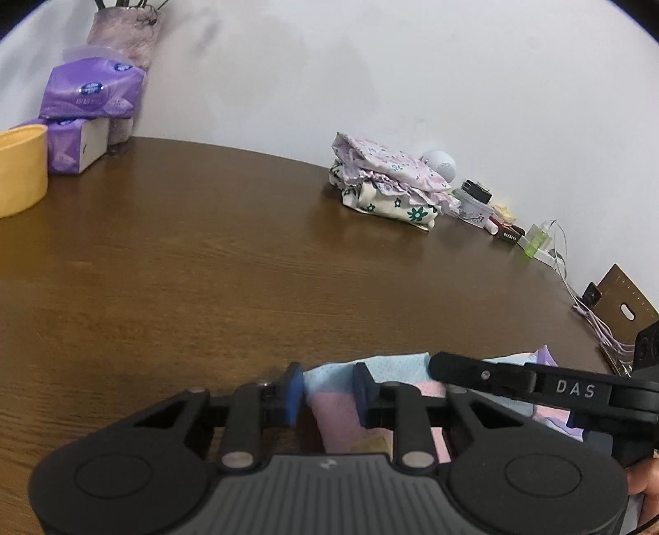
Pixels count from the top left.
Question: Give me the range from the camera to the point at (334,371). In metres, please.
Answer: 0.174 metres.

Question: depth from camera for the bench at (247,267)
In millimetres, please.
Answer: 255 millimetres.

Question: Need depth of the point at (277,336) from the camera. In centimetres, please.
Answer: 20.9 centimetres.

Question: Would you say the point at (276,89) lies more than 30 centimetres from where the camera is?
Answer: Yes.

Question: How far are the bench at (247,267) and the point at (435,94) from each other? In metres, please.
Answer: 0.607 metres.

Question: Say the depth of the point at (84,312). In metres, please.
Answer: 0.155 metres.

